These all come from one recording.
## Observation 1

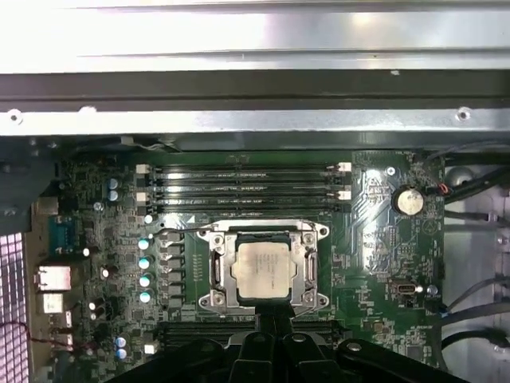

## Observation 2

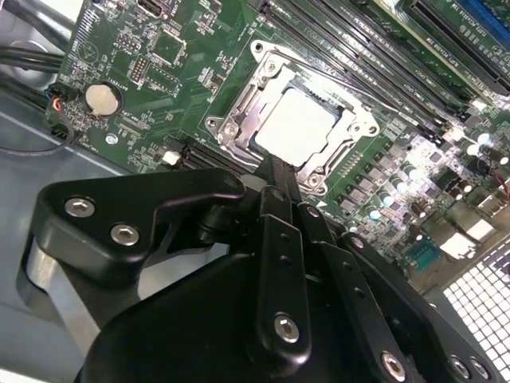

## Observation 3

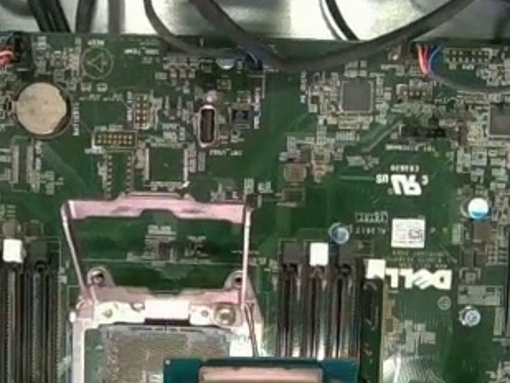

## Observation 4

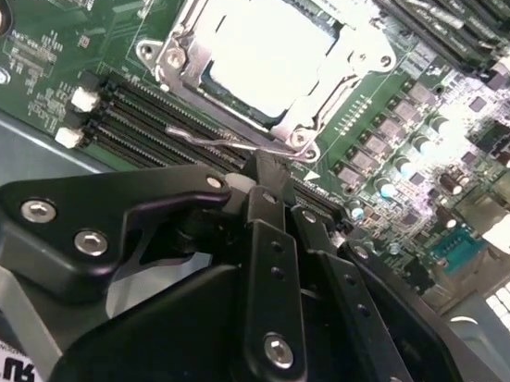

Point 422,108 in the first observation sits 9.8 cm from the camera.
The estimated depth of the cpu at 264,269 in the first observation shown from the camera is 24.3 cm.
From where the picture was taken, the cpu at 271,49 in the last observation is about 16.0 cm away.
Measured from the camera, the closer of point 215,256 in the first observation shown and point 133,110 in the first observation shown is point 133,110 in the first observation shown.
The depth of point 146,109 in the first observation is 9.7 cm.
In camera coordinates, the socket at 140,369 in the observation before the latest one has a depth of 25.9 cm.
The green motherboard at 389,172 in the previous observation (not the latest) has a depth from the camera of 26.2 cm.
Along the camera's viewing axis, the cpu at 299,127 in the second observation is 20.8 cm out.
